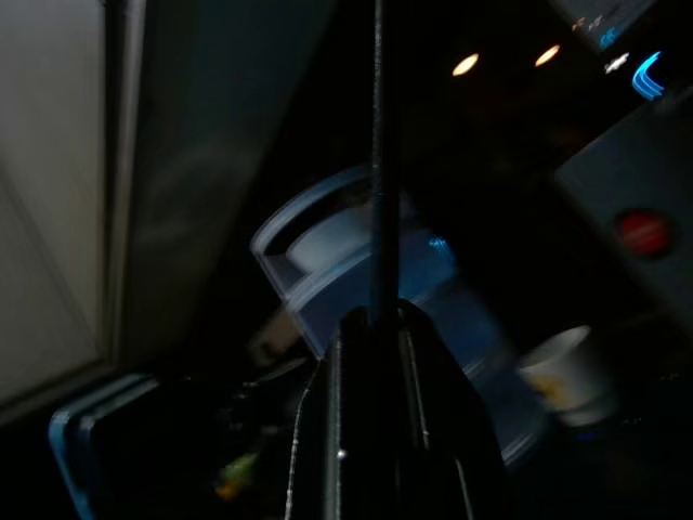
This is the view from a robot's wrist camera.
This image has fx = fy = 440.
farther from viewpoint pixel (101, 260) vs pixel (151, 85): pixel (101, 260)
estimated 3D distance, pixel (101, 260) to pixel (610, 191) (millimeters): 946
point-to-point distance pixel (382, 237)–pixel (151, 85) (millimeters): 582
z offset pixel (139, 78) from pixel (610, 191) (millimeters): 196
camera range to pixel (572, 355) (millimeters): 505
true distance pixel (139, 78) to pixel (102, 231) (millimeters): 431
